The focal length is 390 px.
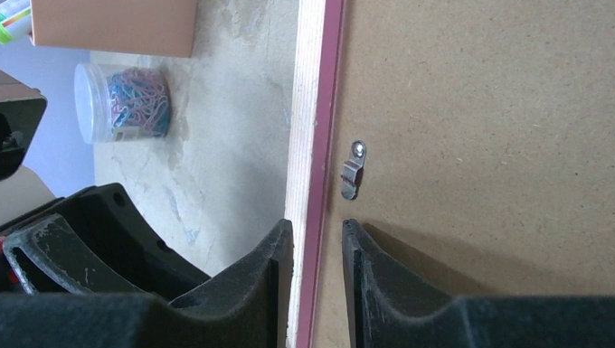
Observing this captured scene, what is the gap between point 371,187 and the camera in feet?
0.47

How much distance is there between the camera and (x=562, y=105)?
0.09m

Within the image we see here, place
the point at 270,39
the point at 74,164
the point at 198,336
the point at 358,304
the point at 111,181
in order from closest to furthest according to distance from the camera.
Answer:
the point at 198,336 → the point at 358,304 → the point at 270,39 → the point at 111,181 → the point at 74,164

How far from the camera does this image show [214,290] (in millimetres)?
81

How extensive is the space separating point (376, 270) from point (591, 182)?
0.177ft

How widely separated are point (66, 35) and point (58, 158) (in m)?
0.41

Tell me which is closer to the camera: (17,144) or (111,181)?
(17,144)

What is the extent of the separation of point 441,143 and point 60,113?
1.875 feet

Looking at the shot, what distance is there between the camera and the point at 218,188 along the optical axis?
0.851 feet

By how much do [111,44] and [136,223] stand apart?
11.4 cm

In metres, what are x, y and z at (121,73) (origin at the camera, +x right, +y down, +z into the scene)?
(-0.136, -0.073, 0.294)

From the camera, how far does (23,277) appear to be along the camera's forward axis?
145mm

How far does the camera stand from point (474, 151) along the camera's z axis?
0.11 metres

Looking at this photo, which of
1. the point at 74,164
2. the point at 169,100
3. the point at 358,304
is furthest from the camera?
the point at 74,164

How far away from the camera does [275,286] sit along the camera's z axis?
9.7cm

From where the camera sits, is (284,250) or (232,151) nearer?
(284,250)

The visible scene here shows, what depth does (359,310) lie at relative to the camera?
0.10 metres

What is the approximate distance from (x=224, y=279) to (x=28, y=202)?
0.447 feet

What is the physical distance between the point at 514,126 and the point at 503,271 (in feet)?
0.13

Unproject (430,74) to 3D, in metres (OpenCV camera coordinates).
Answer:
(0.037, -0.030, 0.118)

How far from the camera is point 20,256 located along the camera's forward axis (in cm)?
14.5

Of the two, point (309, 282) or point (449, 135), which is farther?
point (309, 282)

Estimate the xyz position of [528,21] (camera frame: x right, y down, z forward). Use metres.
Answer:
(0.055, -0.038, 0.095)
